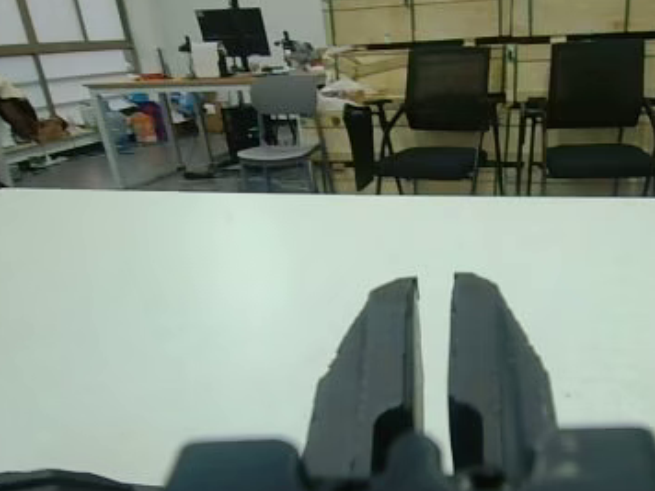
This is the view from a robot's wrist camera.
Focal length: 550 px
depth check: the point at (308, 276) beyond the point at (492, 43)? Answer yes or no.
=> No.
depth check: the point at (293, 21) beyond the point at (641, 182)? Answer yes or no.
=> Yes.
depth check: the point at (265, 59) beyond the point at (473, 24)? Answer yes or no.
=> Yes.
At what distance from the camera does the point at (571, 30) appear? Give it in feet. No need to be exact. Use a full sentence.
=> Relative to the camera, the point at (571, 30) sits at a depth of 9 feet.
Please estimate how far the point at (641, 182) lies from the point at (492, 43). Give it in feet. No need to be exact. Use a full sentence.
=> The vector from the point at (641, 182) to the point at (492, 43) has a length of 4 feet.
